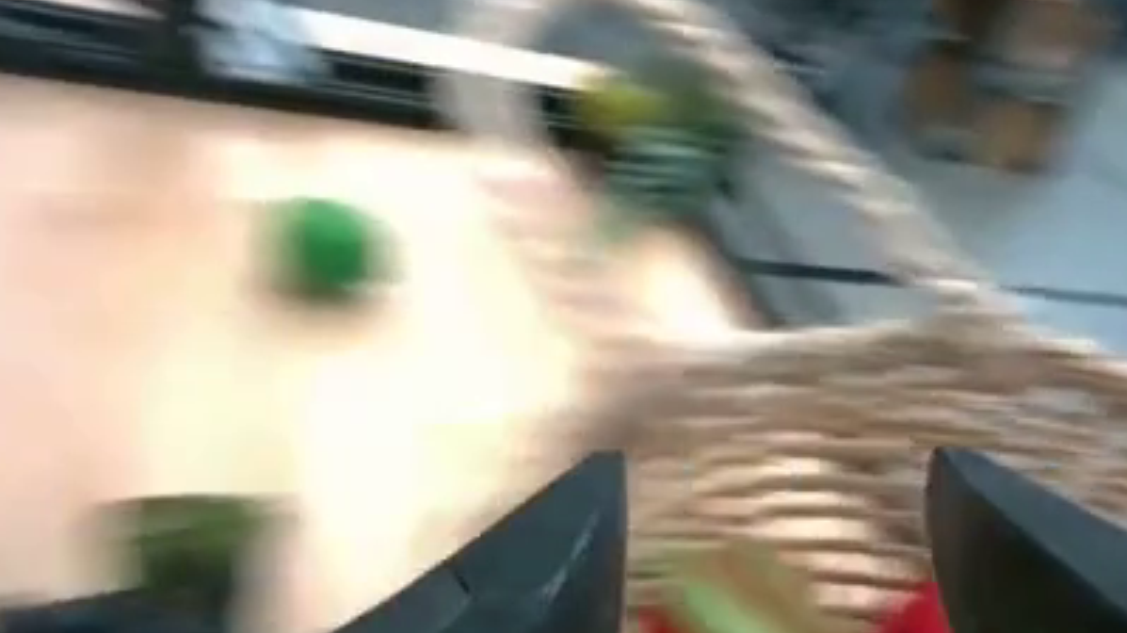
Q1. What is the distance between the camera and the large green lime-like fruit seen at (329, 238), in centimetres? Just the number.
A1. 48.2

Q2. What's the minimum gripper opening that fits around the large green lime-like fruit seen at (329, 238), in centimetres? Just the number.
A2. 5.6

